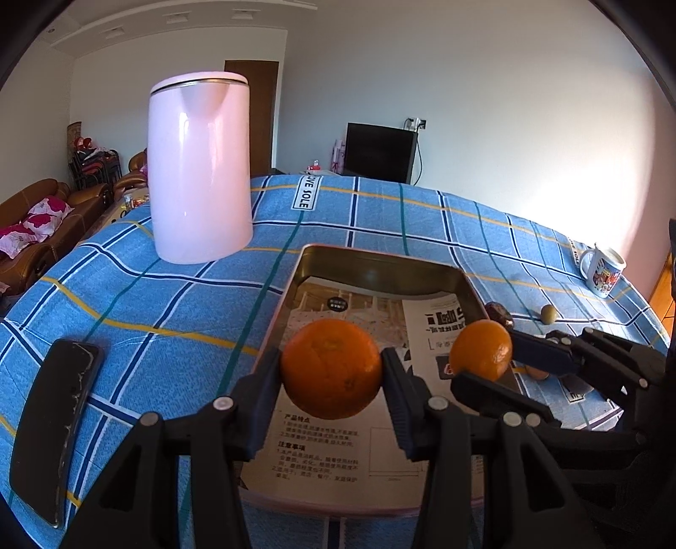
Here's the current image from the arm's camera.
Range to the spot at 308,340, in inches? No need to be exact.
In camera coordinates, the spot at 308,340 has a depth of 4 inches.
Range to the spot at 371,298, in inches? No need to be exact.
In camera coordinates, the spot at 371,298 has a depth of 10 inches.
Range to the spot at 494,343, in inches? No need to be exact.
In camera coordinates, the spot at 494,343 has a depth of 4 inches.
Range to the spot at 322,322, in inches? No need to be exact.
In camera coordinates, the spot at 322,322 has a depth of 5 inches.
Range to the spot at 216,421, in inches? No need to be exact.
In camera coordinates, the spot at 216,421 has a depth of 3 inches.
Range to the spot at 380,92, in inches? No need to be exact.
In camera coordinates, the spot at 380,92 has a depth of 65 inches.
